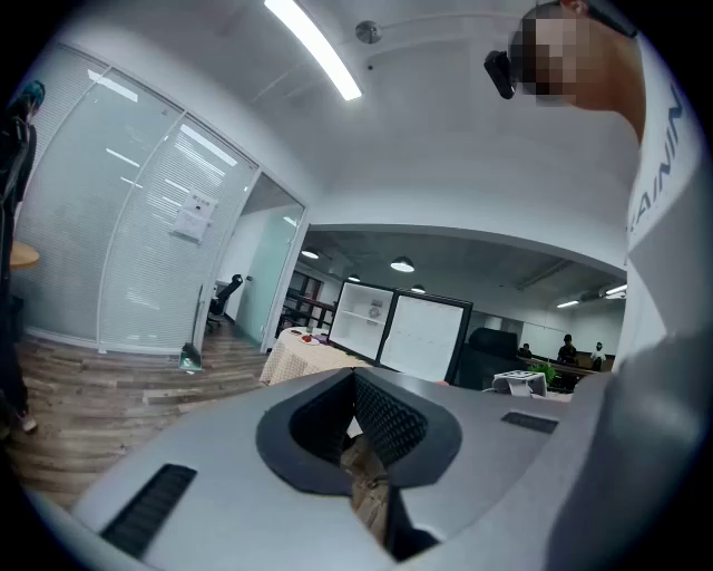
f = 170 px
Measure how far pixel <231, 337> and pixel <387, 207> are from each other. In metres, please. 2.87
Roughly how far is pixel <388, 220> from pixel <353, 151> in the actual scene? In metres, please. 1.62
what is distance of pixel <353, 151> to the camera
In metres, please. 2.37
